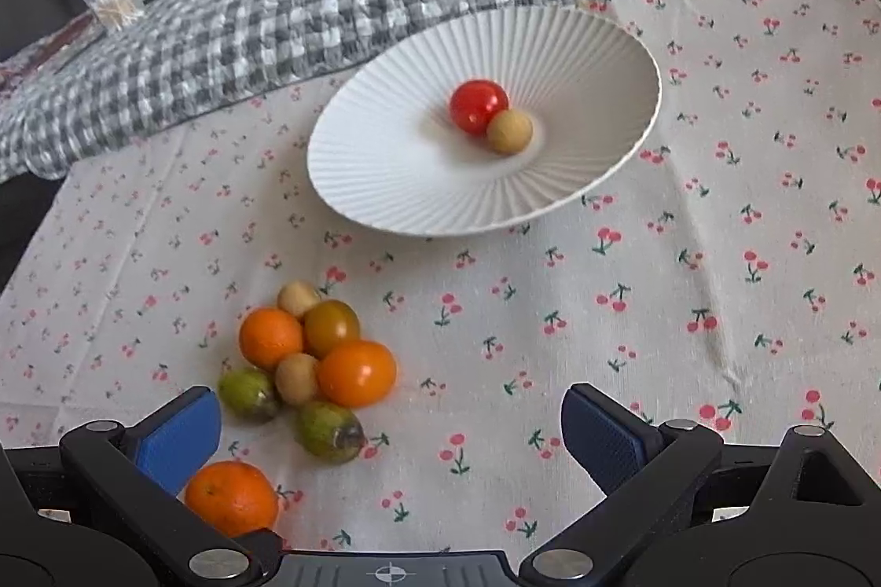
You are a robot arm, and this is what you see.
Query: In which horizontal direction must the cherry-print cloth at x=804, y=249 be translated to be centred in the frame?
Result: Left
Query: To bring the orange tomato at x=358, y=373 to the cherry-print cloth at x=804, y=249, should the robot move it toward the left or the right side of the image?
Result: Right
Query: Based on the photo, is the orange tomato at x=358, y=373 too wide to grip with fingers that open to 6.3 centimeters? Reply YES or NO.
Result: NO
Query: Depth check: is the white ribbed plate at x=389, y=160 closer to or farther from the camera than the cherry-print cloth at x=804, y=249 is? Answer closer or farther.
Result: Farther
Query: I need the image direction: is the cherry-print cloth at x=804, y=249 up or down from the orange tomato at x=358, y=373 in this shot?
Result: Up
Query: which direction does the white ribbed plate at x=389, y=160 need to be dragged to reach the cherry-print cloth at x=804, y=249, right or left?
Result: Right
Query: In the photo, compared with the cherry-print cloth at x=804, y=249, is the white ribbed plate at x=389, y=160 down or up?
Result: Up
